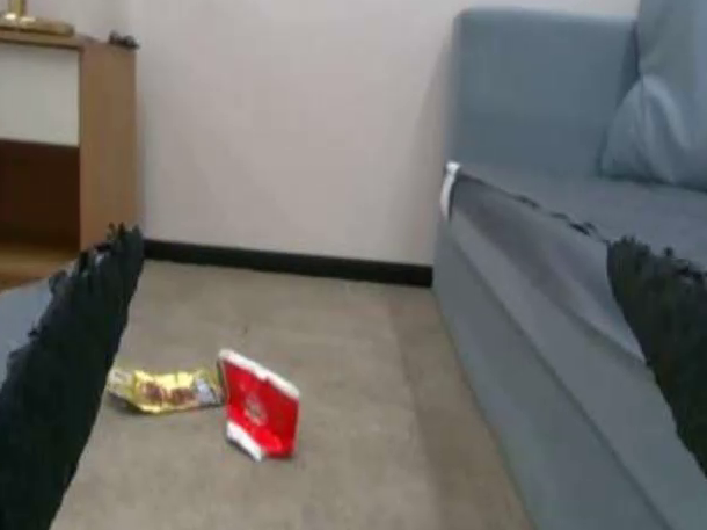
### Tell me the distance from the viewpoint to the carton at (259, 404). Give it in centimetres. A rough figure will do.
It's roughly 85 centimetres from the lens.

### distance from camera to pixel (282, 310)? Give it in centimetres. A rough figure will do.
Estimated at 136 centimetres.

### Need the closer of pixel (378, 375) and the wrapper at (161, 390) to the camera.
Pretty sure it's the wrapper at (161, 390).

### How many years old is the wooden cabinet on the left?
I can't tell its age.

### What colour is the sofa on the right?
The sofa is a greyish blue.

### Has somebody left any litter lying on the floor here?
Yes, there is some.

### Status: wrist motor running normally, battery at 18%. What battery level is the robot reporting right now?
The battery is reported at 18%.

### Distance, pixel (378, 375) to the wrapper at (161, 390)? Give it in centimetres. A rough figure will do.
Around 41 centimetres.

